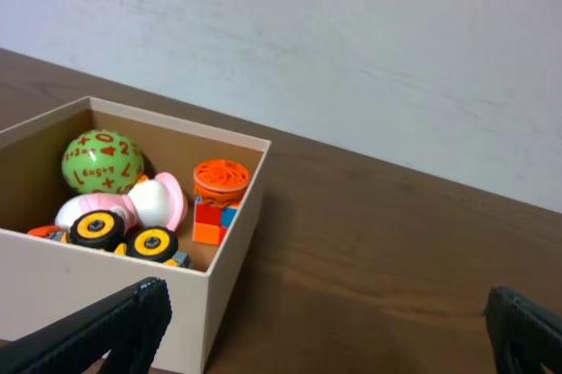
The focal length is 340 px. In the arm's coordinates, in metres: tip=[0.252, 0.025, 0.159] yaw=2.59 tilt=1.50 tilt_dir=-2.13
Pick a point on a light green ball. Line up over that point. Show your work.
Light green ball: pixel (102, 159)
Going straight down, the gripper lands: below the picture
Offset right in the picture ≈ -0.182 m
Offset up in the picture ≈ 0.196 m
Picture right, in the arm's axes = (cos(yaw), sin(yaw)) = (cos(2.59), sin(2.59)) = (-0.852, 0.524)
Picture up, in the arm's axes = (-sin(yaw), cos(yaw)) = (-0.524, -0.852)
Move = offset right × picture right + offset up × picture up = -0.182 × (-0.852, 0.524) + 0.196 × (-0.524, -0.852) = (0.052, -0.262) m
New position = tip + move = (0.252, 0.025) + (0.052, -0.262) = (0.304, -0.237) m
Distance to move = √(0.052² + (-0.262)²) = 0.267 m
Lined up to begin with (within 0.02 m)? 0.267 ≥ 0.02, so no
